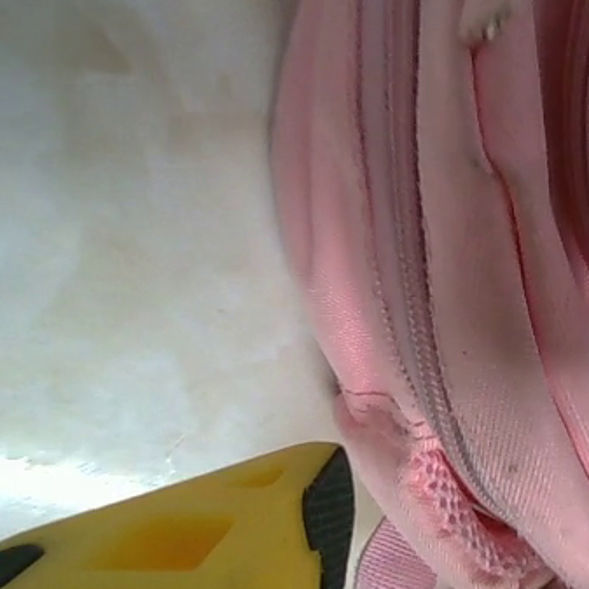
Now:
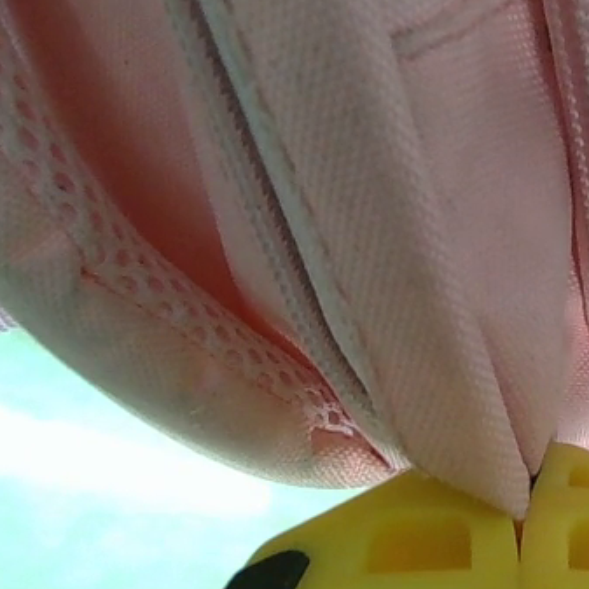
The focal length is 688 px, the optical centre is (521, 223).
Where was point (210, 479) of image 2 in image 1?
hidden
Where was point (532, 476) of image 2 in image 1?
on the gripper
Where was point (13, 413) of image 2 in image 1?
out of view
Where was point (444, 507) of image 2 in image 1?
on the gripper
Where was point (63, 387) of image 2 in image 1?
out of view
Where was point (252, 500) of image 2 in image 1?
out of view
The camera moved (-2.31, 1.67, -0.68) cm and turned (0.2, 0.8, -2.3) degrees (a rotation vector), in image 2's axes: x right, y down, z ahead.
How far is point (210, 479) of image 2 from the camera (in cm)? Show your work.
Match in image 1: hidden, so can't triangulate
Depth by eye ≈ 16.1 cm
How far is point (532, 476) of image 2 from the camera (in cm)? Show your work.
Match in image 1: it moves with the camera, so can't triangulate
Depth by eye ≈ 8.1 cm
